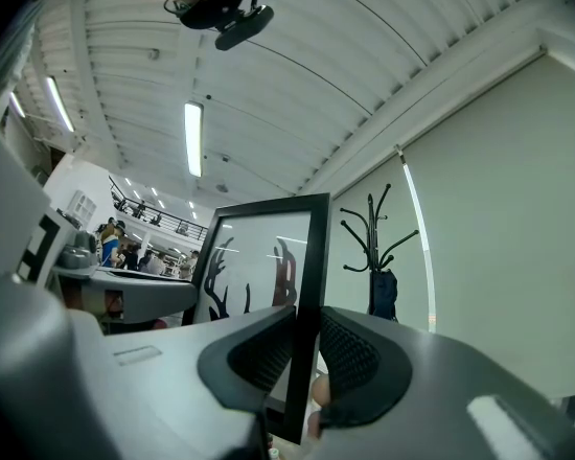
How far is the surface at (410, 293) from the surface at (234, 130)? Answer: Approx. 92.2 in
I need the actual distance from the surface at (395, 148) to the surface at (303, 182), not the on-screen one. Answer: Approx. 56.6 in
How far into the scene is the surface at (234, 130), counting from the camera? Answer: Approx. 66.8 in
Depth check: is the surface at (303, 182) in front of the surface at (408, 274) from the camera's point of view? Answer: No
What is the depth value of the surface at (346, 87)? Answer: Approx. 40.7 in
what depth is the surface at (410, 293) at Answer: Approx. 30.2 in
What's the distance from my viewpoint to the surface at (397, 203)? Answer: Approx. 41.4 in
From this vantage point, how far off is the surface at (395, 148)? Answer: Approx. 44.6 in
